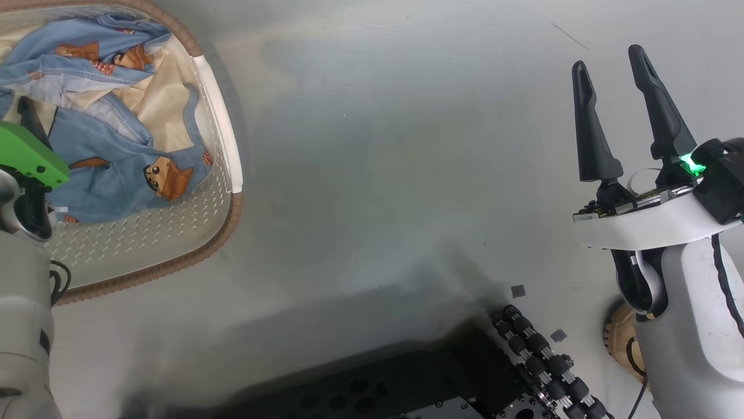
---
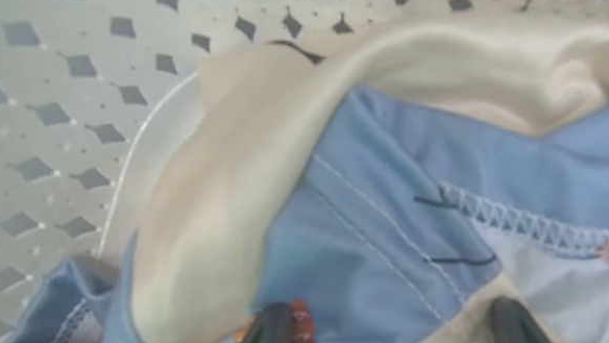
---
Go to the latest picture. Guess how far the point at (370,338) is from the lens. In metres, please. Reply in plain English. The camera is 0.095 meters from the point at (370,338).
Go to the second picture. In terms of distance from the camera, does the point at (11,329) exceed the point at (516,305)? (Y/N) Y
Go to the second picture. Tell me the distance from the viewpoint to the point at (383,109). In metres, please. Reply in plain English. 0.093 meters from the camera.
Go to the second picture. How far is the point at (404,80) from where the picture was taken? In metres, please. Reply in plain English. The point at (404,80) sits about 0.095 meters away.
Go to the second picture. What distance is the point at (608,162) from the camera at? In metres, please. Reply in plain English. That's 0.087 meters.
